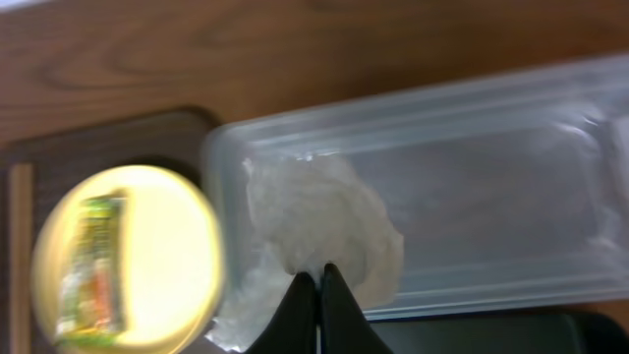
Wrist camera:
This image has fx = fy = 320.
How much lateral travel brings the tool tip in line with the yellow plate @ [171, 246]?
1) left 0.134 m
2) right 0.134 m

1) left 0.134 m

